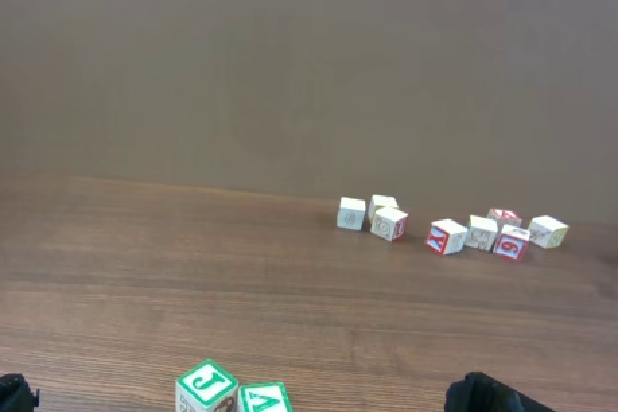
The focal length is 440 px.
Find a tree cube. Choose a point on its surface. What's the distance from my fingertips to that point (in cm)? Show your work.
Where the fingertips would meet: pixel (243, 398), depth: about 9.5 cm
Tree cube: pixel (547, 228), depth: about 53.4 cm
Forward = object depth - fingertip depth = 53.4 - 9.5 = 43.9 cm
Right of the fingertips: about 37.1 cm
Down from the fingertips: about -5.2 cm
Total distance = sqrt(forward^2 + right^2 + down^2) = sqrt(43.9^2 + 37.1^2 + (-5.2)^2) = 57.7 cm
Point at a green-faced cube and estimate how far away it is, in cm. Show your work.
Position in the image: (206, 385)
Edge pixels: (176, 398), (237, 385)
Size in pixels = sqrt((237 - 176)^2 + (398 - 385)^2) = 62 px
Real size: about 4.0 cm
Depth = focal length * real size / size in pixels = 440 * 4.0 / 62 = 28.4 cm
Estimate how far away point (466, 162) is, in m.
0.589
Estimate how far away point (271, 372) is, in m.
0.330
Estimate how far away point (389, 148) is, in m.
0.587
